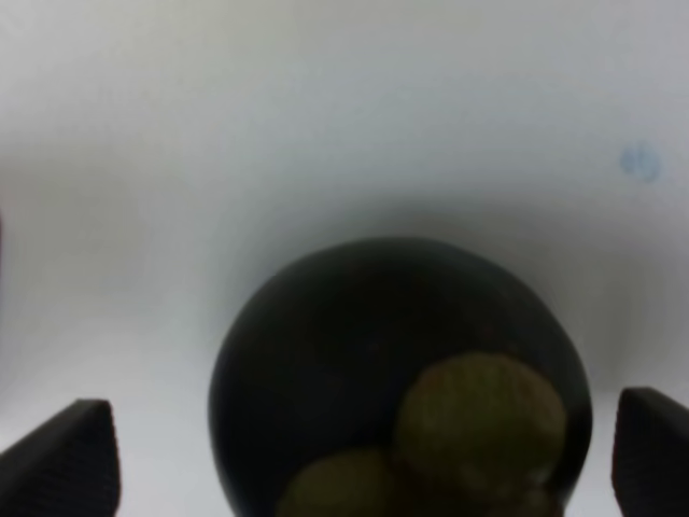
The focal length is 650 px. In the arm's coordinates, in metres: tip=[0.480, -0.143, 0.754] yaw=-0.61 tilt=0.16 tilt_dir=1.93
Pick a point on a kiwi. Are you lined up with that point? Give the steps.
Kiwi: pixel (481, 422)
Going straight down, the gripper lands at: (378, 371)
Error right in the image: about 0.017 m
Error up in the image: about 0.021 m (measured parallel to the ground, though from here the point appears below the landing spot)
Image right, in the arm's axes = (cos(yaw), sin(yaw)) = (cos(-0.61), sin(-0.61)) = (0.820, -0.573)
Image up, in the arm's axes = (-sin(yaw), cos(yaw)) = (0.573, 0.820)
Move = error right * image right + error up * image up = 0.017 * (0.820, -0.573) + 0.021 * (0.573, 0.820) = (0.026, 0.007) m
New position = tip + move = (0.480, -0.143) + (0.026, 0.007) = (0.506, -0.136) m
Length of the move = sqrt(0.026^2 + 0.007^2) = 0.027 m
Lined up (within 0.02 m)? 0.027 >= 0.02, so no
